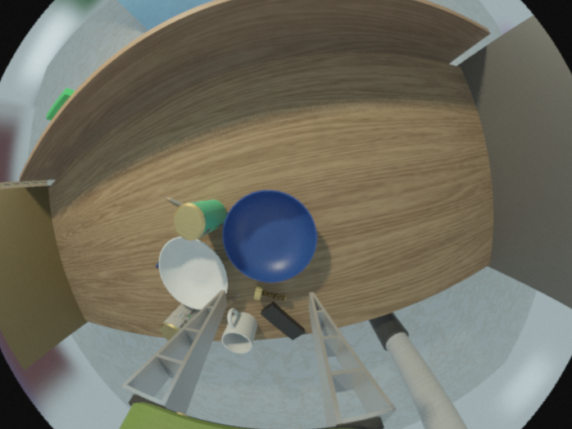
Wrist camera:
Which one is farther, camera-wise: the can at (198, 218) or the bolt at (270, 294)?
the bolt

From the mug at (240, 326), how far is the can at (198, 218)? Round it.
about 27 cm

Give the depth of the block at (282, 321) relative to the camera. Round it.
about 44 cm

